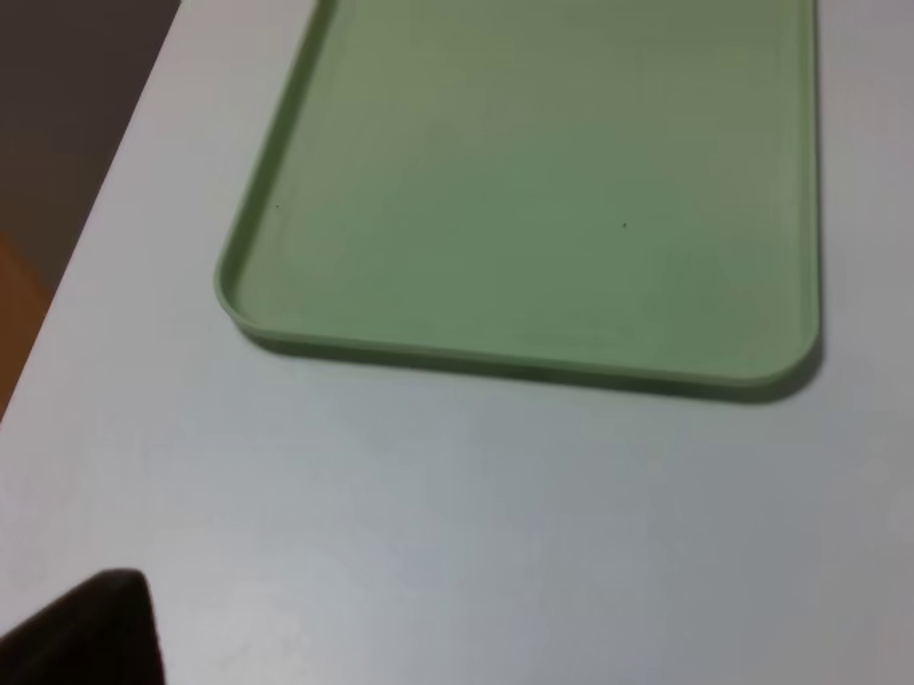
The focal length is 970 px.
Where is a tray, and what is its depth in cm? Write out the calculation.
Pixel: (531, 178)
Opposite edges: (246, 200), (818, 200)
Size in pixels = 818 - 246 = 572 px
Actual size: about 27.0 cm
Distance = focal length * actual size / size in pixels = 970 * 27.0 / 572 = 45.8 cm
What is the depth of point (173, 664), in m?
0.356
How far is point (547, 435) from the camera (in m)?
0.401
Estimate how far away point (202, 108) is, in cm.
51.0
